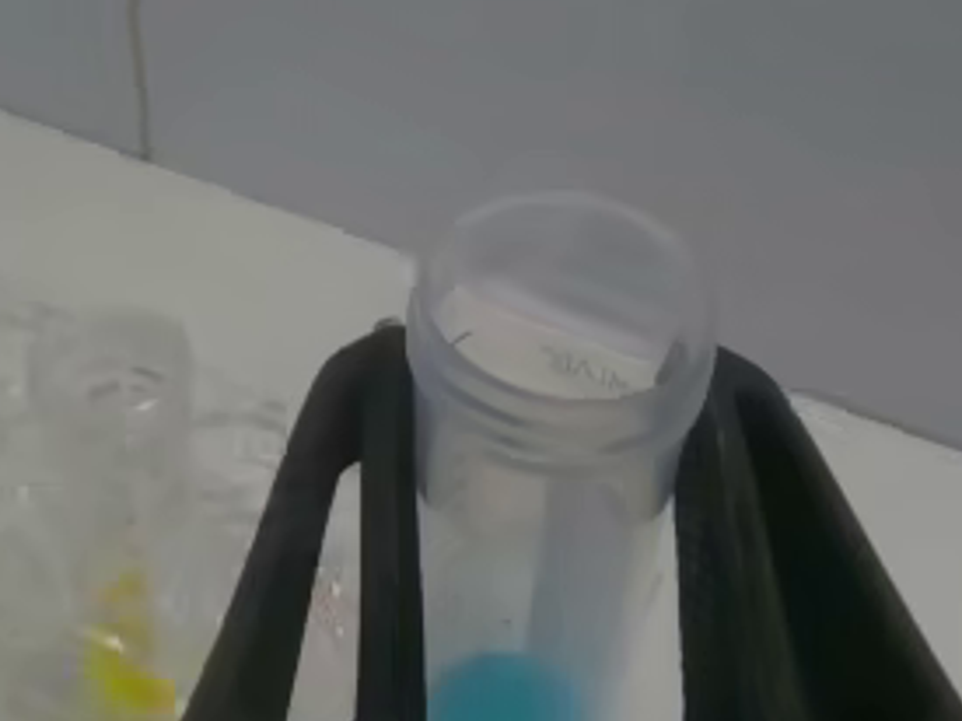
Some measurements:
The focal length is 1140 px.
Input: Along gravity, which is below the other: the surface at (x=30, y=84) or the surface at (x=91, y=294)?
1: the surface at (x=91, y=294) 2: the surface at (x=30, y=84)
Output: 1: the surface at (x=91, y=294)
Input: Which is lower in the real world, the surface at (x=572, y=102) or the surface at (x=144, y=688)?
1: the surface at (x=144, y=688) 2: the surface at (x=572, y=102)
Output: 1: the surface at (x=144, y=688)
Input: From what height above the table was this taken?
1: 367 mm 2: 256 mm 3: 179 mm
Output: 2: 256 mm
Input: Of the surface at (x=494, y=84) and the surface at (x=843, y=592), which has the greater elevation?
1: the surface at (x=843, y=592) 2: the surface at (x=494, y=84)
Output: 1: the surface at (x=843, y=592)
